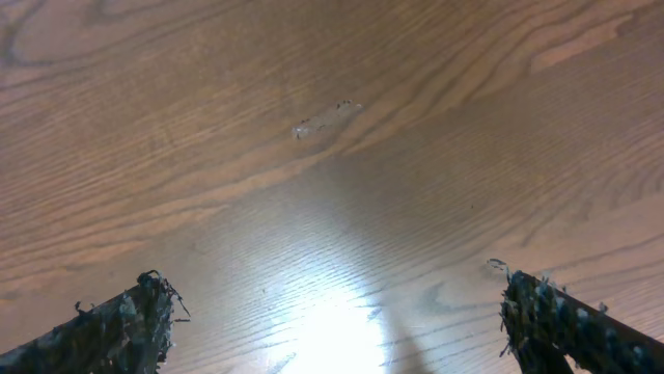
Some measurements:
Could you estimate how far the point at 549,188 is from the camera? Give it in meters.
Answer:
roughly 0.379 meters
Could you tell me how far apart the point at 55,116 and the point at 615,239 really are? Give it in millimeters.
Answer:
roughly 651 millimeters
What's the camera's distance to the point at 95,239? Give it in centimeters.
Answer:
roughly 38.6 centimeters
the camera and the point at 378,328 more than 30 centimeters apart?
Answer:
yes
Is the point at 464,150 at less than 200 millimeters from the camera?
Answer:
no
